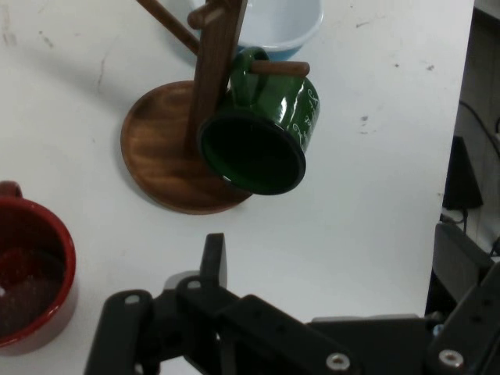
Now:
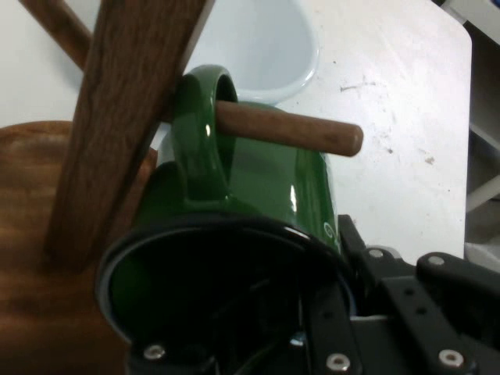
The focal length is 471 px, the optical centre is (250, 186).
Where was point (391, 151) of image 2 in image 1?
[397, 65]
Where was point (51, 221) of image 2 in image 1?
[187, 129]
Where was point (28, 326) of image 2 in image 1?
[184, 181]
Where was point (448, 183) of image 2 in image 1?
[445, 82]
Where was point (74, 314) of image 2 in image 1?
[203, 176]
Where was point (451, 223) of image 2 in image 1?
[445, 111]
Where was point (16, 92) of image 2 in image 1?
[153, 69]
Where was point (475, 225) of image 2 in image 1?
out of view
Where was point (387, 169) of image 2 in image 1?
[393, 79]
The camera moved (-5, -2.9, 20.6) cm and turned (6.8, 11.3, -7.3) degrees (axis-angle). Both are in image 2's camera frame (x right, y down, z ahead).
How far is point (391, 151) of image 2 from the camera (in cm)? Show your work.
Same point in image 1: (397, 65)
Lens distortion: small
Corrected for the turn = (397, 65) rotated by (-6.8, -11.3, 7.3) degrees = (308, 139)
Parallax in x = 308 - 391 = -83 px
Pixels from centre = 308 - 250 = 58 px
Depth = (focal length * move right - pixels from centre * move ahead) / parallax = (471 * (-5) - 58 * 20.6) / (-83) = (-2355 - 1194.8) / (-83) = -3549.8 / (-83) = 42.8 cm
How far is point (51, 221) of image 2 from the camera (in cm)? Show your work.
Same point in image 1: (187, 129)
Lens distortion: small
Corrected for the turn = (187, 129) rotated by (-6.8, -11.3, 7.3) degrees = (94, 170)
Parallax in y = 170 - 221 = -51 px
Pixels from centre = 170 - 186 = -16 px
Depth = (focal length * move down - pixels from centre * move ahead) / parallax = (471 * (-2.9) - (-16) * 20.6) / (-51) = (-1365.9 - (-329.6)) / (-51) = -1036.3 / (-51) = 20.3 cm
